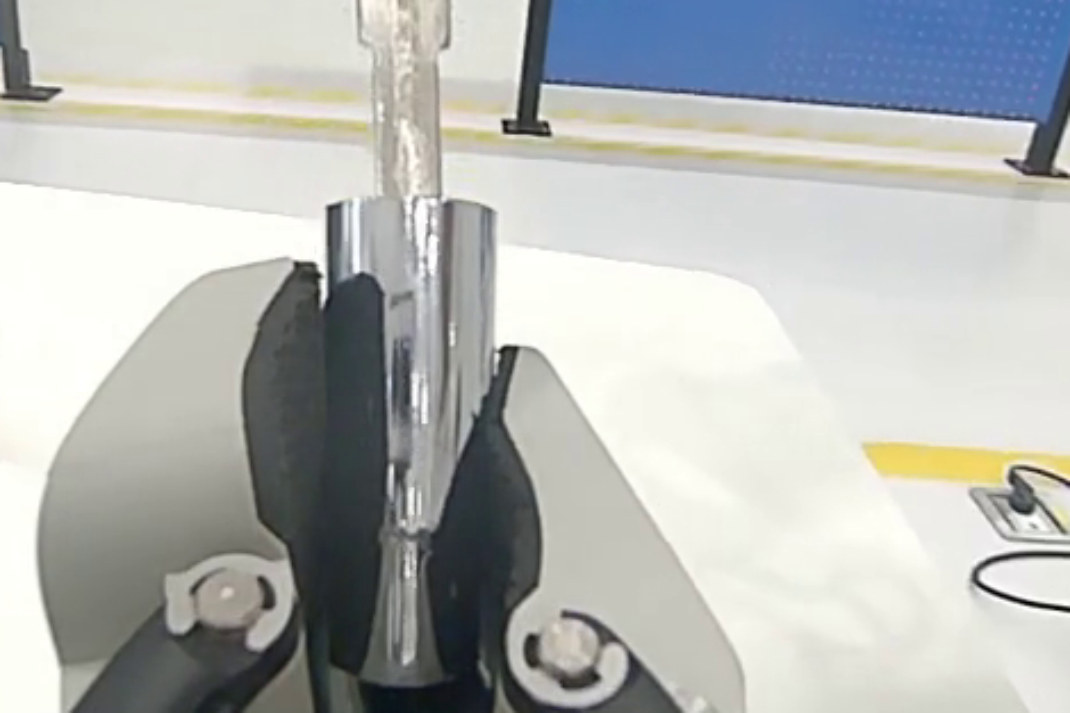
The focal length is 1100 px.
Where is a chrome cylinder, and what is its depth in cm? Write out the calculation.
Position in the image: (420, 263)
Edges: (412, 199), (412, 684)
Span in the image = 684 − 199 = 485 px
True span ≈ 5.3 cm
Depth = focal length × true span ÷ span in the image = 1100 × 5.3 ÷ 485 = 12.0 cm
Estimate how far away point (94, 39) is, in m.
3.019
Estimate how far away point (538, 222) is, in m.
2.506
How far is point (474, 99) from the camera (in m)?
3.083
